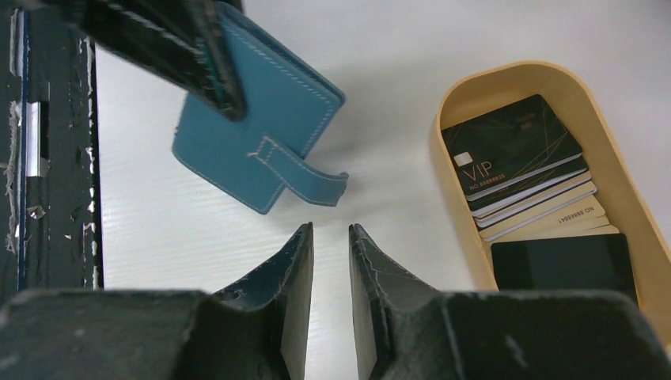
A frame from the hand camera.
(1) can u tell if the card holder at pixel (x=245, y=153) is left or right of gripper
A: left B: right
Solution: A
(2) Measure how far the tan tray at pixel (x=504, y=85) is from the gripper's fingertips.
A: 17.5 centimeters B: 37.3 centimeters
Solution: A
